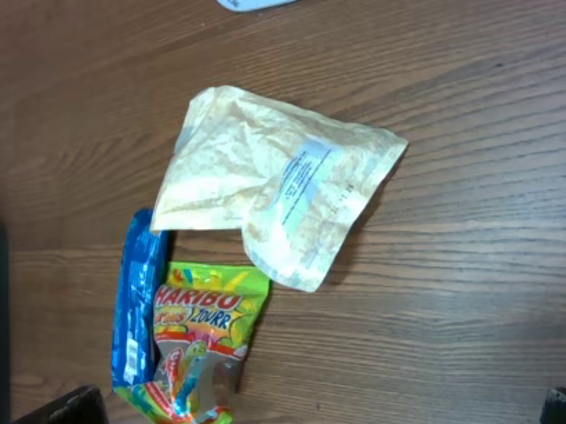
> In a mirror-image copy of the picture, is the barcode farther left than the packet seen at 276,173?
no
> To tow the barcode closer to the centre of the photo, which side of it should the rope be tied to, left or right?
right
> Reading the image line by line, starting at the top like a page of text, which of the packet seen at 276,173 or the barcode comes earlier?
the packet
